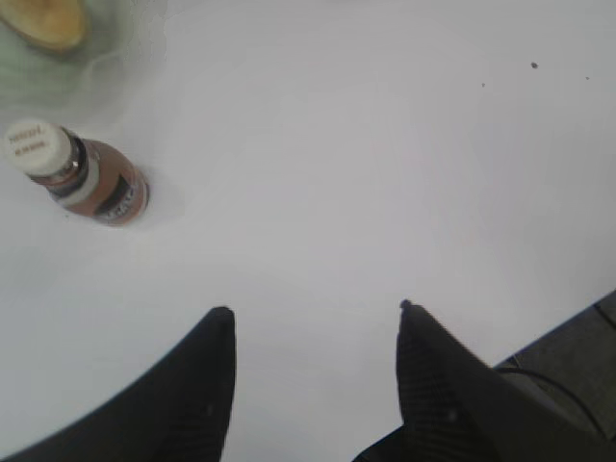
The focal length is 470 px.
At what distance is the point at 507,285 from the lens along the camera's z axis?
1.484 feet

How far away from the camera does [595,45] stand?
0.494 m

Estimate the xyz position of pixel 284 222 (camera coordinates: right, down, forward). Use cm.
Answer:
(-2.3, 0.7, 43.8)

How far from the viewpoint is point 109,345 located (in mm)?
408

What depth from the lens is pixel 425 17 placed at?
18.87 inches

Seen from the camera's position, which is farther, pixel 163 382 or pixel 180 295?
pixel 180 295

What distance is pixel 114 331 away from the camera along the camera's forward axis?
410 millimetres

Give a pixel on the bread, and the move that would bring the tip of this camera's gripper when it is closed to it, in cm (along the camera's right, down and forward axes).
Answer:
[43,22], offset (-21.3, -18.5, 26.0)

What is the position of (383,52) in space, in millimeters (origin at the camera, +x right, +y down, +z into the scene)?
(74, -161, 470)

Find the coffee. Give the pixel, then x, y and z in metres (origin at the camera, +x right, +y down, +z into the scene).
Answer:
(82,173), at (-0.143, -0.026, 0.302)

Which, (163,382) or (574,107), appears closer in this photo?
(163,382)

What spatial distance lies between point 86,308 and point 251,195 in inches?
6.76

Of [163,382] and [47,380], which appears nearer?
[163,382]

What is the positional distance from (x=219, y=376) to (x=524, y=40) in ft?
1.640

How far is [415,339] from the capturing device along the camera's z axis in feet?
0.334

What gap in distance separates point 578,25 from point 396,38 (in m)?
0.196

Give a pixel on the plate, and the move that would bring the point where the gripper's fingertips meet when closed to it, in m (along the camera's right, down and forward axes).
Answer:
[106, 67], offset (-0.189, -0.168, 0.320)

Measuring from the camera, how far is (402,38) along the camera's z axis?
0.474 meters

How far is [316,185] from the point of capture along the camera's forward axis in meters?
0.445

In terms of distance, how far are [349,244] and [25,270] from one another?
0.283 metres

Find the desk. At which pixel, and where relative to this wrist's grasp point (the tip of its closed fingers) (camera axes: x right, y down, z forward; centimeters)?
[366, 173], offset (5.3, -7.1, 33.1)
